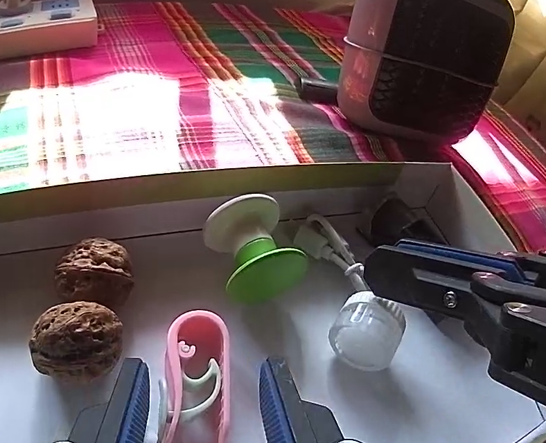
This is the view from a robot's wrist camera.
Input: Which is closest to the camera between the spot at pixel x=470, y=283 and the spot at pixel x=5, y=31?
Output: the spot at pixel x=470, y=283
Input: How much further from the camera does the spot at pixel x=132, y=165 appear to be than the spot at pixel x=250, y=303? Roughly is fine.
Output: 5 cm
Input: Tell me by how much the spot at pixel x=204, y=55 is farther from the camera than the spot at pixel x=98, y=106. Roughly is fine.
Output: 9 cm
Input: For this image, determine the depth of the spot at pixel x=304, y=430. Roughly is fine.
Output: 8 cm
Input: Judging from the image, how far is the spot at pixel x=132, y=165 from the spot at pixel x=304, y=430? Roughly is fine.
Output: 17 cm
